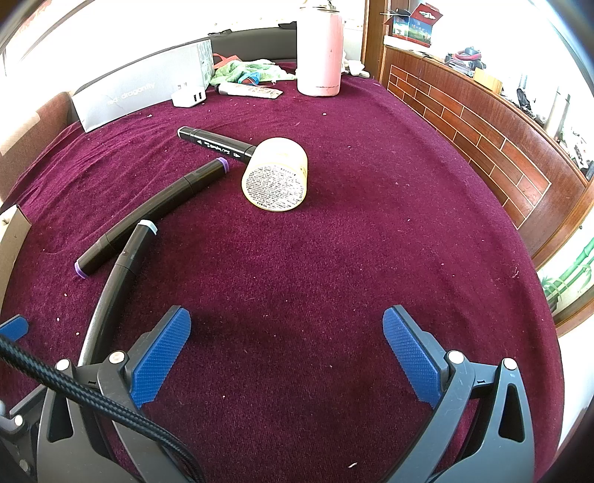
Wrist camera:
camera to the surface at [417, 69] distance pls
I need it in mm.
630 mm.
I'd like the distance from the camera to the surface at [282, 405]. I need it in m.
0.086 m.
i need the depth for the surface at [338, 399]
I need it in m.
0.087 m.
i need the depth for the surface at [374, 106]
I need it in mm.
268 mm.
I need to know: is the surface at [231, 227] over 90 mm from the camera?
Yep.
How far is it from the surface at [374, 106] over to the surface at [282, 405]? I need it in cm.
35.2 cm.
